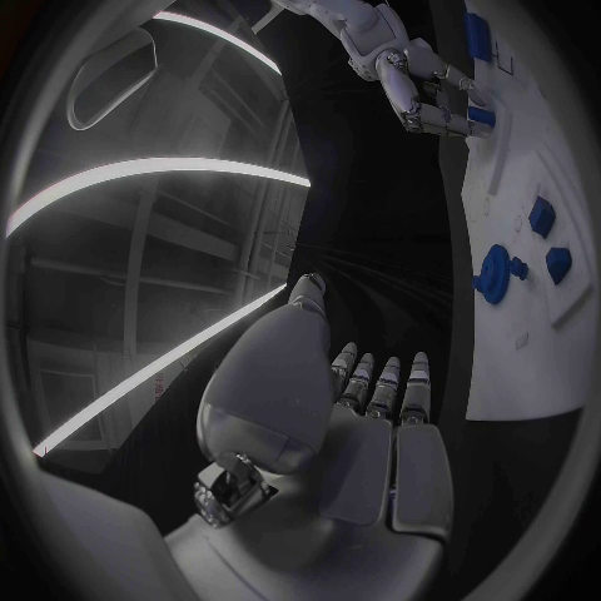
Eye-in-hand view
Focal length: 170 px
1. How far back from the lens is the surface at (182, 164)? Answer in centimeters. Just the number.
107.0
